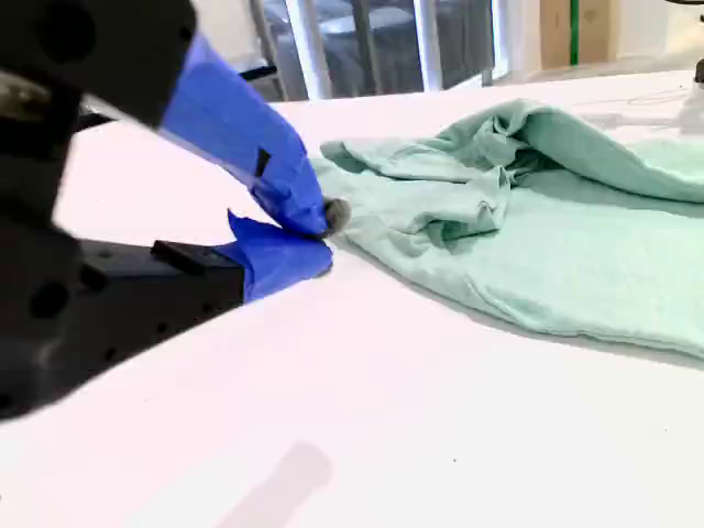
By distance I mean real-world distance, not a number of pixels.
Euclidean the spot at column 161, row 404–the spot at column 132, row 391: 1.9 cm
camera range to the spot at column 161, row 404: 17.8 cm
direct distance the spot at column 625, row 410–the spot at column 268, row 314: 15.1 cm
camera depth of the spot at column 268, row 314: 22.6 cm
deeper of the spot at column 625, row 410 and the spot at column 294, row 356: The spot at column 294, row 356
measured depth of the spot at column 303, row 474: 13.7 cm
